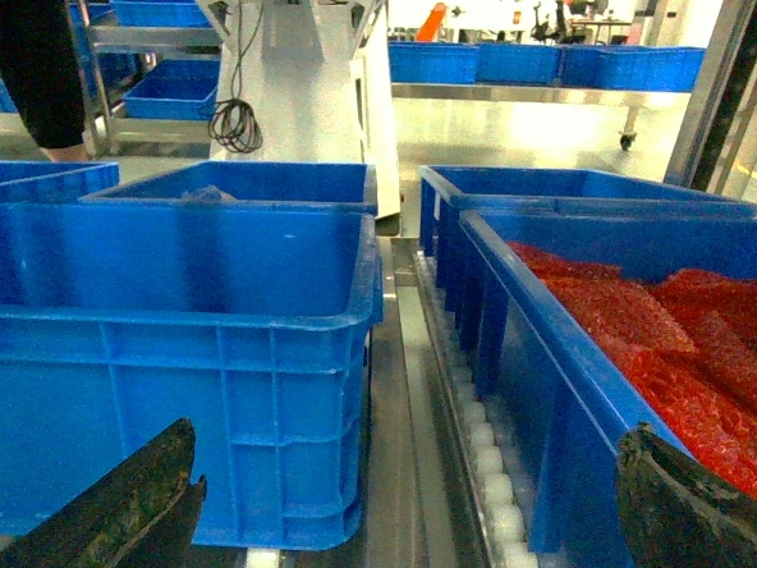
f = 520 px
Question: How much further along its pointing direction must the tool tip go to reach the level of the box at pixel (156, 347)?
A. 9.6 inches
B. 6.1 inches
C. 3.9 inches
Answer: B

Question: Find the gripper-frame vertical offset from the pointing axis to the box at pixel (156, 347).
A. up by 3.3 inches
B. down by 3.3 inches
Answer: B

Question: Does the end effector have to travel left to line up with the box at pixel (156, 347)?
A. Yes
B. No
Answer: A

